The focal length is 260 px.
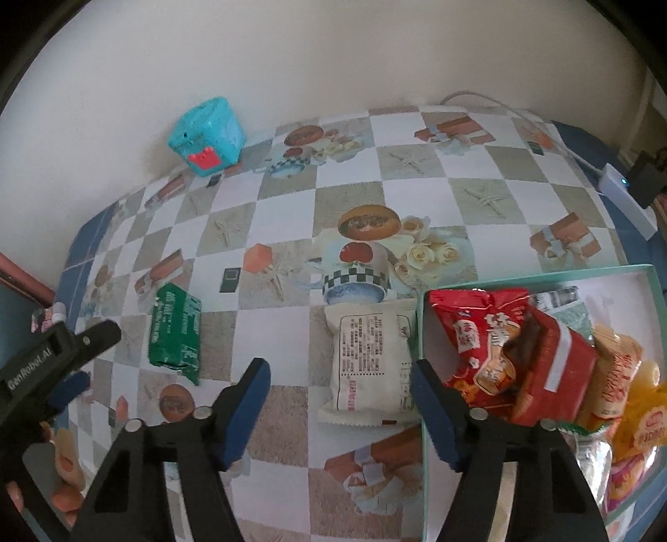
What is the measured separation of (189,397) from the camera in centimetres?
18.6

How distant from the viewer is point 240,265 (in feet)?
0.737

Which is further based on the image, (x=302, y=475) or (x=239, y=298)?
(x=239, y=298)

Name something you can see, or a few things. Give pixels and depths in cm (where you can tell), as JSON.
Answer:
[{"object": "light green box", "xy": [441, 497], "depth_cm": 12.1}, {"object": "cream snack packet", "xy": [371, 369], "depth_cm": 15.2}, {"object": "red packet", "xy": [480, 338], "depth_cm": 11.8}, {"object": "white adapter", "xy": [628, 200]}]

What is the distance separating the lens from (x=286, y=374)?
17.9cm

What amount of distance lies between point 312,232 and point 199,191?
20.0 cm

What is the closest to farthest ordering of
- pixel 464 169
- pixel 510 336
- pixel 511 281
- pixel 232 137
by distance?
pixel 510 336 → pixel 511 281 → pixel 464 169 → pixel 232 137

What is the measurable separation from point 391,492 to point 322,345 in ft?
0.388

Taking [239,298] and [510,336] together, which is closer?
[510,336]

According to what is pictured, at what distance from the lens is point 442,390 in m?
0.085

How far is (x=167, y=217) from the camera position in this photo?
0.290 meters

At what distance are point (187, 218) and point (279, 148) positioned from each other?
0.148 m

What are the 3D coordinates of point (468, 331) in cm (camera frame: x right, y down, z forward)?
(6.9, 2.0, 12.3)

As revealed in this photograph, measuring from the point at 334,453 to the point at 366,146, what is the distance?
0.296 metres

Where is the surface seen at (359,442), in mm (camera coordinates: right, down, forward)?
(15, 100, 151)

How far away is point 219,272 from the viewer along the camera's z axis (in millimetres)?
227

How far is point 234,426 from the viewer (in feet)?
0.230

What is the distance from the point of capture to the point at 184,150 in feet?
0.808
